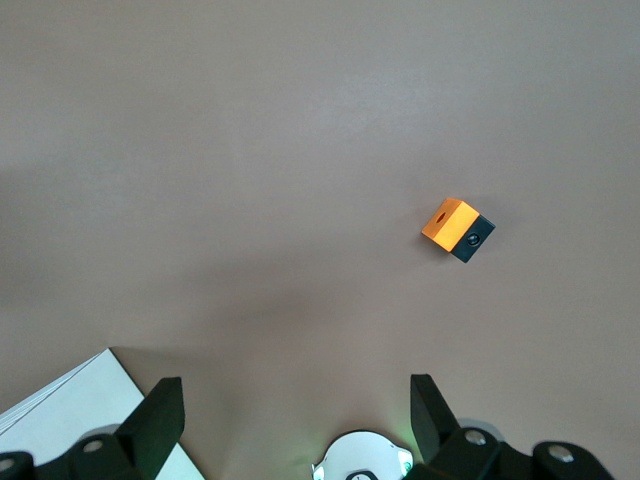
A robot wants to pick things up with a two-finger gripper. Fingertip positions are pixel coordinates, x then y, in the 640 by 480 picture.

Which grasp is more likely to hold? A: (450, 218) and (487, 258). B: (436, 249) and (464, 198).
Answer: B

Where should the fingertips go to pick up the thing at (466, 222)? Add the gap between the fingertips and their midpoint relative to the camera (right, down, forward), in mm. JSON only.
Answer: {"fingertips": [[436, 250], [476, 207]], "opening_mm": 89, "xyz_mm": [208, -20, 600]}

